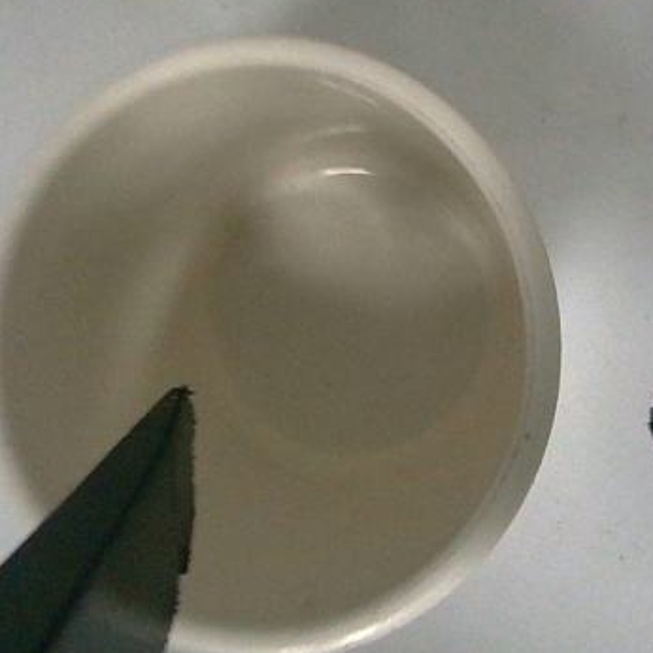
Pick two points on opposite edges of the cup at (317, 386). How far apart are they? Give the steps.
Real size ≈ 9.5 cm
Edges: (76, 121), (478, 562)
Size in the image = √((478 − 76)² + (562 − 121)²) = 597 px
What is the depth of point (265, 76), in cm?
12.8
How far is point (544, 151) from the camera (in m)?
0.194
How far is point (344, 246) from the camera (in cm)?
20.0
